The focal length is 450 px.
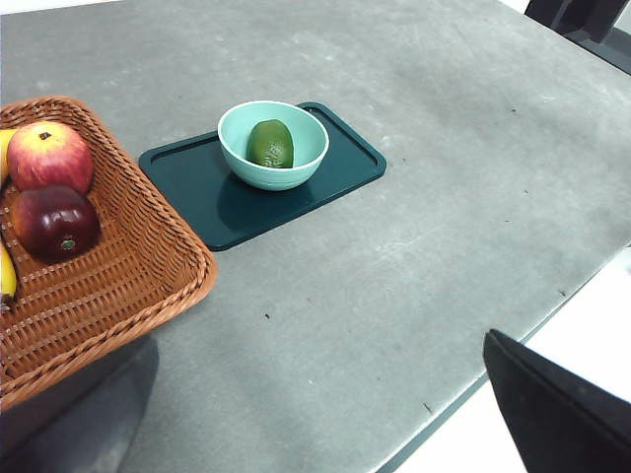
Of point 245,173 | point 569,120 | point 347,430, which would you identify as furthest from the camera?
point 569,120

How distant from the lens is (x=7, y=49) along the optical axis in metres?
0.591

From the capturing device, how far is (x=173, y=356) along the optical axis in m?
0.367

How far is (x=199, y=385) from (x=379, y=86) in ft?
1.713

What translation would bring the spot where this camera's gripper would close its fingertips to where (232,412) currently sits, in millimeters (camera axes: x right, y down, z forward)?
(-71, 106, 224)

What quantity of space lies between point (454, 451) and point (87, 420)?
337 millimetres

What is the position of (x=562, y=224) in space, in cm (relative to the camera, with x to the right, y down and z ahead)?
(29.7, -1.6, 55.9)

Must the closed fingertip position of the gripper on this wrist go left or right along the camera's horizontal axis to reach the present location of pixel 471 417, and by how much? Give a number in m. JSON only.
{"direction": "right", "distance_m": 0.125}

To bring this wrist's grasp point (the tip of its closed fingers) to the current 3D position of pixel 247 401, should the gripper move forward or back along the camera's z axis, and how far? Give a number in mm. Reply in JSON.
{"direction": "forward", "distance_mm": 231}

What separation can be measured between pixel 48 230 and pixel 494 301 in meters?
0.415

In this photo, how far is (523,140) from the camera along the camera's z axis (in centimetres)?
66.5

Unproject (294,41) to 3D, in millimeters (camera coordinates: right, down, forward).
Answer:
(-47, -320, 736)

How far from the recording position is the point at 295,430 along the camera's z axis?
13.67 inches

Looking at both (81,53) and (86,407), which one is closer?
(86,407)

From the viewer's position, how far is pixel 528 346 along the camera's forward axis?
1.431 ft

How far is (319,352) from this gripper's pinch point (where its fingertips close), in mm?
278

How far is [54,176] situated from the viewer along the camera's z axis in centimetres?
39.1

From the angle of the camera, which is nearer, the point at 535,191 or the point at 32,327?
the point at 32,327

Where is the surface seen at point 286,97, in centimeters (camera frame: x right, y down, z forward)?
(-5.2, -19.8, 63.4)

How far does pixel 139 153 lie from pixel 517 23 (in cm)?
84.2

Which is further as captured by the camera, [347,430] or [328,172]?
[328,172]

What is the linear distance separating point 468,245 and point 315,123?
0.732 ft

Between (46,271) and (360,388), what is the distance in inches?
11.27

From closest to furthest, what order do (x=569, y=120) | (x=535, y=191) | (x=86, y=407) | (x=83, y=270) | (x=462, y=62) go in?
(x=86, y=407) < (x=83, y=270) < (x=535, y=191) < (x=569, y=120) < (x=462, y=62)

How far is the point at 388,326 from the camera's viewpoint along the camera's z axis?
42.0 cm

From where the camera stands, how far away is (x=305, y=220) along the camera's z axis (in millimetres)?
490

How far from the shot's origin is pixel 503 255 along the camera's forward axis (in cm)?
50.5
